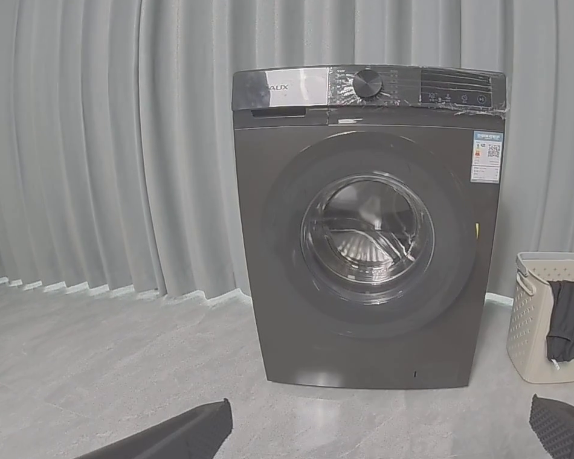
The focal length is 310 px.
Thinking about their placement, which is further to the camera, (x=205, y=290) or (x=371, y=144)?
(x=205, y=290)

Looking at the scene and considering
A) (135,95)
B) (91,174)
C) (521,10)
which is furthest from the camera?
(91,174)

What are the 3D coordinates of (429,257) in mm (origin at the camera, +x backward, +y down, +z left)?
(-641, 61, -310)

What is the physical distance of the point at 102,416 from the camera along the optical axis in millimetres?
817

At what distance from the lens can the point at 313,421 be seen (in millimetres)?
746

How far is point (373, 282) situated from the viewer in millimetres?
714

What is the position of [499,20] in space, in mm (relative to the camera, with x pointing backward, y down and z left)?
(-843, -789, -716)

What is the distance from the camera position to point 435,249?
625 millimetres

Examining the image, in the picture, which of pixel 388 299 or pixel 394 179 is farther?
pixel 388 299

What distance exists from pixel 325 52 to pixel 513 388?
4.224ft

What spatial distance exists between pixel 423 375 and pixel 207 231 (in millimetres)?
1041

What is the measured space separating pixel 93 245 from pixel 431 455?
5.677ft

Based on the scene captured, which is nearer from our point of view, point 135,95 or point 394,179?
point 394,179

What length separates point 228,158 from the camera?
1.276 meters

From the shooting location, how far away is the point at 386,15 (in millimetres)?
956

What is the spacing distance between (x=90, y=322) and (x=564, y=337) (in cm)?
178.1

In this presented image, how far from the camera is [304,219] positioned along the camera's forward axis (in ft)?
2.301

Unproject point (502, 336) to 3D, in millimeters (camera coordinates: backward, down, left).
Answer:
(-929, 397, -771)

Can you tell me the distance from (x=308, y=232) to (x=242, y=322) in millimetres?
706

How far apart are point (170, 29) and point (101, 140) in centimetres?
58.1

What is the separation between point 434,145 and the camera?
587 millimetres

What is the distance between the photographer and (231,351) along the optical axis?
3.577ft

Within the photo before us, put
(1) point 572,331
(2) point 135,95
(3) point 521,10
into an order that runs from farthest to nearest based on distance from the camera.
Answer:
(2) point 135,95 > (3) point 521,10 > (1) point 572,331
